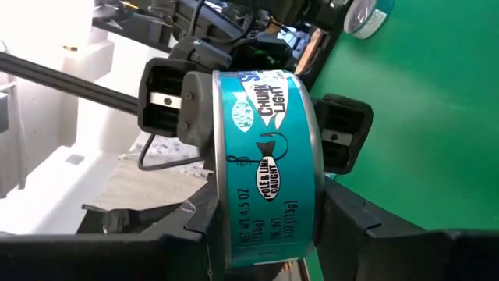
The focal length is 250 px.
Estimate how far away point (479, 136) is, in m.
0.22
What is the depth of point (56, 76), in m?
0.59
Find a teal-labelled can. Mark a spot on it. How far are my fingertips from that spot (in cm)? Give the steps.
Where the fingertips would meet: at (272, 182), depth: about 10.9 cm
Teal-labelled can: at (261, 168), depth: about 7.9 cm
Ahead = object depth - fingertip depth = 7.9 - 10.9 = -3.0 cm
Right of the fingertips: about -0.6 cm
Down from the fingertips: about -0.9 cm
Total distance = sqrt(ahead^2 + right^2 + down^2) = sqrt((-3.0)^2 + (-0.6)^2 + (-0.9)^2) = 3.2 cm
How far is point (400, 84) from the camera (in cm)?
33.5
